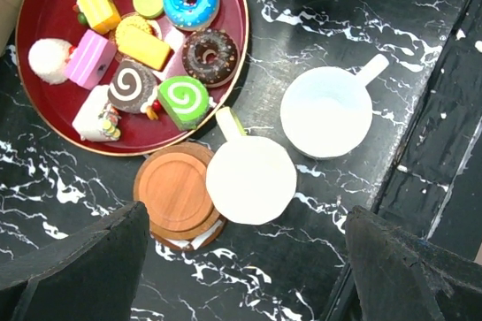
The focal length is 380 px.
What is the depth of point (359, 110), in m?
0.37
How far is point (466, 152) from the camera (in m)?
0.43
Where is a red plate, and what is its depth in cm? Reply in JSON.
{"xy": [46, 15], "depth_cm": 50.4}
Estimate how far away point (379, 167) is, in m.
0.45
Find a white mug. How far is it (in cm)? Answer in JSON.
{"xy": [327, 103], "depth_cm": 37.6}
